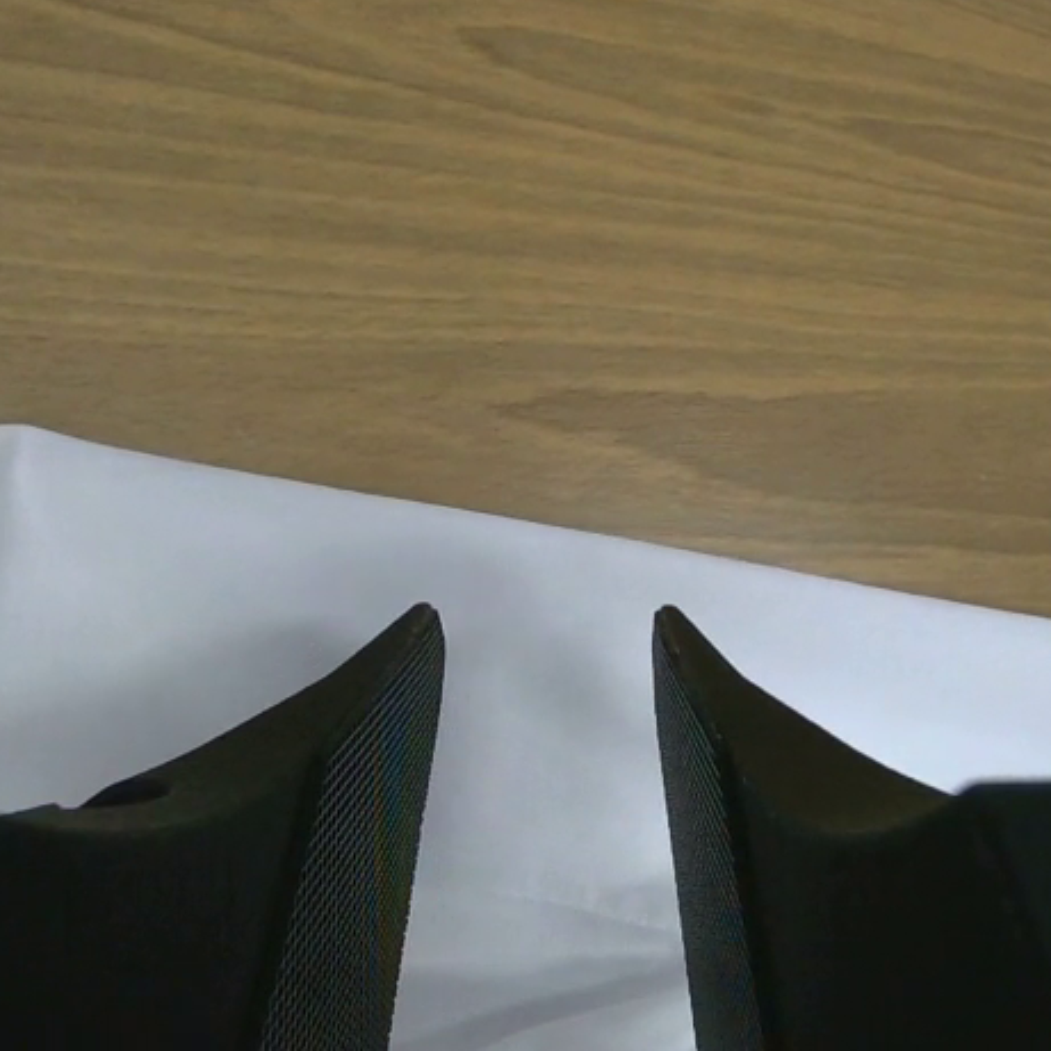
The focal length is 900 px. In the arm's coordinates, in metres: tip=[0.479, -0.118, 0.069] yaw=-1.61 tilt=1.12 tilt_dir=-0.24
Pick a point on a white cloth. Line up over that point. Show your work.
White cloth: at (69, 607)
Where the gripper would land: (468, 644)
Offset right in the image ~ -0.076 m
Offset up in the image ~ 0.005 m
Image right, in the arm's axes = (cos(yaw), sin(yaw)) = (cos(-1.61), sin(-1.61)) = (-0.039, -0.999)
Image up, in the arm's axes = (-sin(yaw), cos(yaw)) = (0.999, -0.039)
Move = offset right * image right + offset up * image up = -0.076 * (-0.039, -0.999) + 0.005 * (0.999, -0.039) = (0.008, 0.076) m
Goal = tip + move = (0.479, -0.118) + (0.008, 0.076) = (0.487, -0.042) m
Distance to move = sqrt(0.008**2 + 0.076**2) = 0.076 m
Lined up before moving (within 0.02 m)? 0.076 >= 0.02, so no
